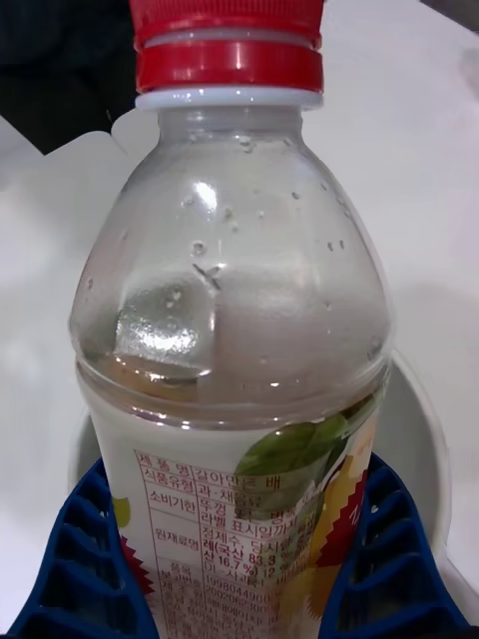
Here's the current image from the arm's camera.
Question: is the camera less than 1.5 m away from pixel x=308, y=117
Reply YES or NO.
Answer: YES

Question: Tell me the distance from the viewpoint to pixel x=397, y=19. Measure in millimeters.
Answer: ~703 mm

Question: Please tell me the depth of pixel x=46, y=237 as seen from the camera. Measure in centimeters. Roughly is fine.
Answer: ~59 cm

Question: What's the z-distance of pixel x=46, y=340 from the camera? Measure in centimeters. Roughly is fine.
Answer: ~52 cm

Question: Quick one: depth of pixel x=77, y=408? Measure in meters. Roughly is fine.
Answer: ~0.48 m

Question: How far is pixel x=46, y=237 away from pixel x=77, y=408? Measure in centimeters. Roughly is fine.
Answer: ~27 cm

